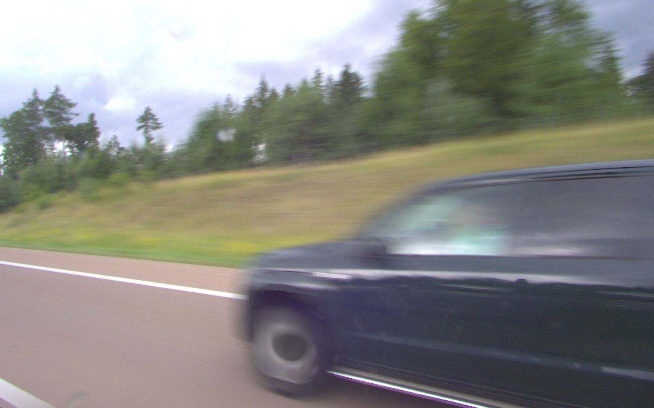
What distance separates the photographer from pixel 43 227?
26.7 metres

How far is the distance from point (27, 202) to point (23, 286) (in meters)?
37.9

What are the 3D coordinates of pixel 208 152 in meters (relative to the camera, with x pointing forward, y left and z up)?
(36.11, 11.40, 4.75)

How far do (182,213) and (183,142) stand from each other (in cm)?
2367

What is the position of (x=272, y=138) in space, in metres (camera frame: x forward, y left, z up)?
(32.45, 4.64, 5.43)

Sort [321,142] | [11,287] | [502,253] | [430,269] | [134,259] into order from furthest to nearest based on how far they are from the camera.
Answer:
1. [321,142]
2. [134,259]
3. [11,287]
4. [430,269]
5. [502,253]

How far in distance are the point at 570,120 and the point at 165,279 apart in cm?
2699

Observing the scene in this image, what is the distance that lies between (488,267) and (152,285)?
24.7ft

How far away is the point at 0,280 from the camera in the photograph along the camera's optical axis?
8.69 m

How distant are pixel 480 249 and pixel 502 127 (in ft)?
102

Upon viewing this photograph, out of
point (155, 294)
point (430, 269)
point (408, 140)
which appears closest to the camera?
point (430, 269)

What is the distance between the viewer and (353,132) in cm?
2939

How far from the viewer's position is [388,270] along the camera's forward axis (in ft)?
8.74

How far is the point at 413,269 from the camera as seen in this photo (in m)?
2.61

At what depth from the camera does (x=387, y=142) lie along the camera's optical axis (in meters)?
28.4

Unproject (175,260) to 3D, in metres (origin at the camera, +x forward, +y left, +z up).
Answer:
(12.62, 5.08, -1.82)

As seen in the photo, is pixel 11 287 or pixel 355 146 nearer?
pixel 11 287

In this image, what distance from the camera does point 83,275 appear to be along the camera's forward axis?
369 inches

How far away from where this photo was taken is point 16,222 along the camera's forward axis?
30482 millimetres

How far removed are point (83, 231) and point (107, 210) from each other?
324cm

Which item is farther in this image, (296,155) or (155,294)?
(296,155)

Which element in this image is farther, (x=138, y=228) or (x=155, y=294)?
(x=138, y=228)

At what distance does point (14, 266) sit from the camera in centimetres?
1117
